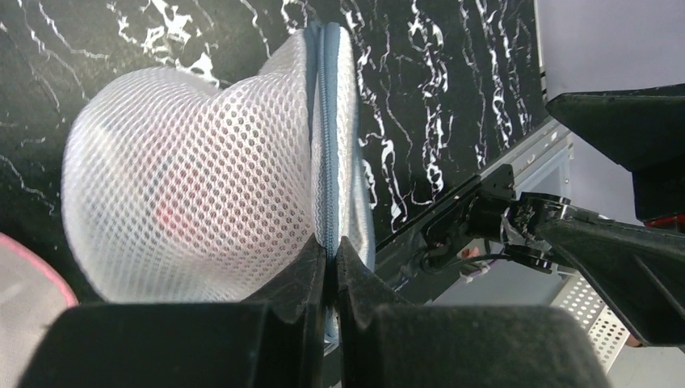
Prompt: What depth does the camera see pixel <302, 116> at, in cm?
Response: 13.5 centimeters.

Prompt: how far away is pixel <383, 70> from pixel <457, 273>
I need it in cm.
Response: 31.3 centimeters.

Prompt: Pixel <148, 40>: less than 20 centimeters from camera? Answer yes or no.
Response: No.

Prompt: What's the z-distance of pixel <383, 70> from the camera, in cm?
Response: 37.4 centimeters.

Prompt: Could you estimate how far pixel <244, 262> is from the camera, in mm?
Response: 149 millimeters.

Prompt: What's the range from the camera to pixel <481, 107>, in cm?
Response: 47.8 centimeters.

